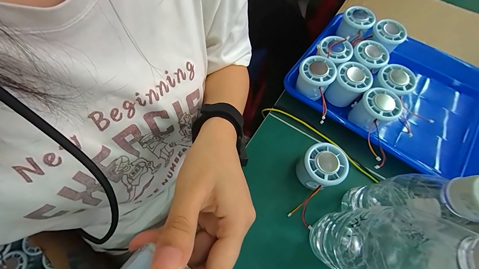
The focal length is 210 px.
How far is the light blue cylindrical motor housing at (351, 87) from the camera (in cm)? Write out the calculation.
Edges: (361, 63), (338, 107)
True size: about 8.3 cm
Apparent size = sqrt((361 - 338)^2 + (107 - 63)^2) = 50 px
Distance = focal length * true size / apparent size = 210 * 8.3 / 50 = 34.9 cm
